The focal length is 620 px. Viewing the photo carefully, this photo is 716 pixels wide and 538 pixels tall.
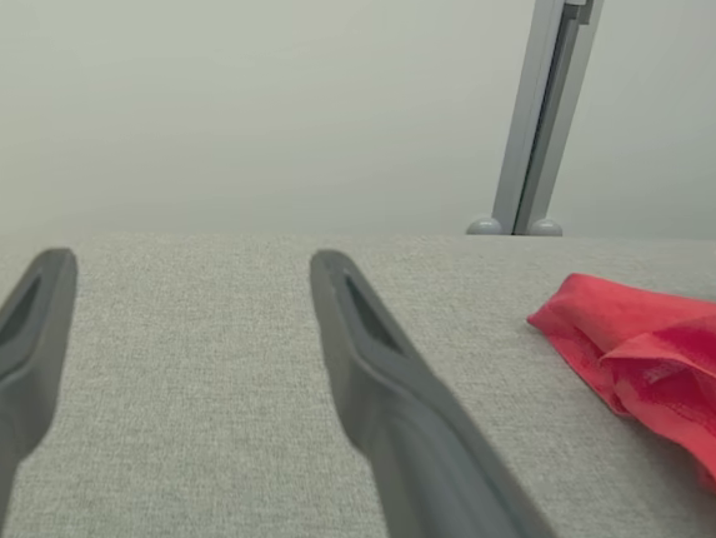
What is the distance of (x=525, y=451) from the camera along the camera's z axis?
0.917 feet

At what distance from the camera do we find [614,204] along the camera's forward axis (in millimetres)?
795

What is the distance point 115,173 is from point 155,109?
0.097m

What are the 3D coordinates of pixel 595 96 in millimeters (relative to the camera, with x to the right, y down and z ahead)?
(252, -188, 724)

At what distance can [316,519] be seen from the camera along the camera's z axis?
0.778 ft

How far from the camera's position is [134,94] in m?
0.647

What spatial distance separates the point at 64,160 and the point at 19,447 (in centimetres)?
69.1

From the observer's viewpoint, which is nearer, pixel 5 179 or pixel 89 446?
pixel 89 446

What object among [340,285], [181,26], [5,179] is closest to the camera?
[340,285]

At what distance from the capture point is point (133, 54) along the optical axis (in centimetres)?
62.5

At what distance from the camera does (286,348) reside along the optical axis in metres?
0.322

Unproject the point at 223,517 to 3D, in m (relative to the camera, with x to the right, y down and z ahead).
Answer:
(-0.051, 0.094, 0.232)

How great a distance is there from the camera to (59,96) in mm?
636

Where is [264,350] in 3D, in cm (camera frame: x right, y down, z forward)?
(-4.8, 4.3, 31.8)

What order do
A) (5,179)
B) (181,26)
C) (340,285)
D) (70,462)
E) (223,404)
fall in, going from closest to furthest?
(340,285), (70,462), (223,404), (181,26), (5,179)

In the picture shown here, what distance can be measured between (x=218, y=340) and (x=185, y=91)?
1.393 ft

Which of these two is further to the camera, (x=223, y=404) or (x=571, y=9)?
(x=571, y=9)

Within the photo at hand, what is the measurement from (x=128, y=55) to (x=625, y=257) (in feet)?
1.662

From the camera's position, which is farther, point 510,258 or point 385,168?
point 385,168

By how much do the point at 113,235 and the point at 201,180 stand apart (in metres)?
0.289

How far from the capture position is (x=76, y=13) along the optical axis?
59.5 centimetres

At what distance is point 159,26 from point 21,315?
0.617 meters

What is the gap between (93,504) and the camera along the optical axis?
227 mm
